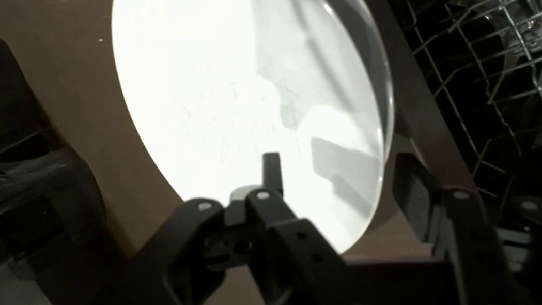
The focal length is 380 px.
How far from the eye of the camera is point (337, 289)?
0.076 meters

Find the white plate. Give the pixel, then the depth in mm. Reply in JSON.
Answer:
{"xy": [350, 11], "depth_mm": 149}

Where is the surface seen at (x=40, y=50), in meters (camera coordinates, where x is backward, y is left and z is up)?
(-0.458, 0.281, 0.124)

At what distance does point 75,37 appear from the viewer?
412 mm

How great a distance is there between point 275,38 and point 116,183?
0.405 meters

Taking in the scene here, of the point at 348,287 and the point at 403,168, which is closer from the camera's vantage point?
the point at 348,287

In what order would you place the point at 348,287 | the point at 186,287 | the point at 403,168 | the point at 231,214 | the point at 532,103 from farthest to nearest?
the point at 532,103
the point at 403,168
the point at 231,214
the point at 186,287
the point at 348,287

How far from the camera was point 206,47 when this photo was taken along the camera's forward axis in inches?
7.93

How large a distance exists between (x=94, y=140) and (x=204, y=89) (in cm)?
32.4

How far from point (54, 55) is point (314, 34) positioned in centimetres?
40.3

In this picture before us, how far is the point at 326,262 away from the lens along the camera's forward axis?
0.287ft

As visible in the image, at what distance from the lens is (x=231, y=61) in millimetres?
197

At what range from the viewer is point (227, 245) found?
117mm

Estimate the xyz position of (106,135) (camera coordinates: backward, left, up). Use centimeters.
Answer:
(-46.3, 20.1, 2.1)

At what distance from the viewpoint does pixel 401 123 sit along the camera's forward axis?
0.193 metres

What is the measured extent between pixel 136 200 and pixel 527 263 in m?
0.455

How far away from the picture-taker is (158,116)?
10.17 inches

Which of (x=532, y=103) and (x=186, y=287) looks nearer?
(x=186, y=287)
